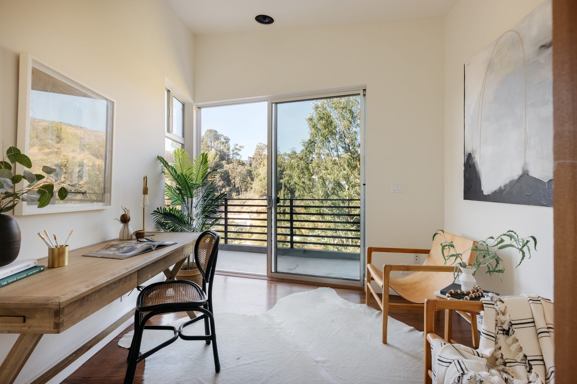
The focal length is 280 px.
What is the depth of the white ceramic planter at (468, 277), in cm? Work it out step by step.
Opposite edges: (467, 267), (467, 291)
Physical span ≈ 13.9 cm
Span in the image = 291 - 267 = 24 px
Depth = focal length × physical span / span in the image = 280 × 13.9 / 24 = 162.2 cm
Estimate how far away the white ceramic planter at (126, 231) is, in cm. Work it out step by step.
Opposite edges: (125, 223), (125, 240)
Physical span ≈ 13.0 cm
Span in the image = 240 - 223 = 17 px
Depth = focal length × physical span / span in the image = 280 × 13.0 / 17 = 214.1 cm
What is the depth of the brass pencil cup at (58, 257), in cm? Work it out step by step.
Opposite edges: (60, 245), (60, 267)
Physical span ≈ 10.7 cm
Span in the image = 267 - 245 = 22 px
Depth = focal length × physical span / span in the image = 280 × 10.7 / 22 = 136.2 cm
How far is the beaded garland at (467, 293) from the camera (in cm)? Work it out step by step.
Opposite edges: (445, 294), (483, 293)
Physical span ≈ 21.7 cm
Span in the image = √((483 - 445)² + (294 - 293)²) = 38 px
Depth = focal length × physical span / span in the image = 280 × 21.7 / 38 = 159.9 cm
